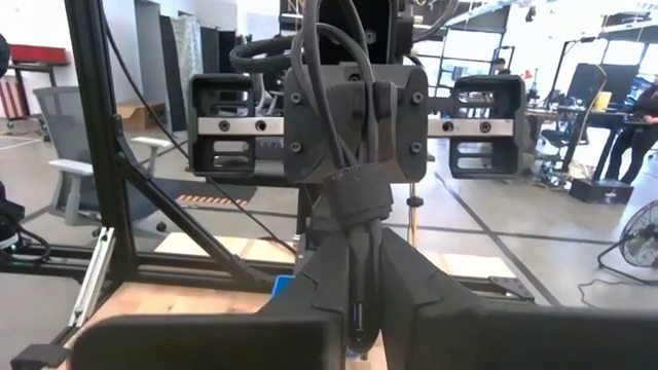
1. When you look at this photo, can you tell me which of the two, the surface at (33, 259) or the surface at (490, 208), is positioned farther away from the camera that took it? Tell me briefly.
The surface at (490, 208), by depth.
2. When you look at this photo, can you tell me which of the two, the surface at (592, 68) or the surface at (261, 145), is positioned farther away from the camera that took it? Tell me briefly.
The surface at (592, 68), by depth.
3. When you look at this photo, can you tell me which of the two, the surface at (585, 209) or the surface at (455, 41), is positioned farther away from the camera that took it? Tell me briefly.
The surface at (455, 41), by depth.
4. How much is the distance from the surface at (490, 208) to the surface at (565, 43), in feet? Round it. Tell me briefly.
approx 8 feet
5. Depth of the surface at (565, 43) from the viewer, in feet? Round it. Tell me briefly.
Roughly 14 feet from the viewpoint.
6. I need the actual distance from the surface at (33, 259) to the surface at (592, 68), not the on-screen one. (Unit: feet) Round it. Answer in a sentence.
I'd say 16 feet.
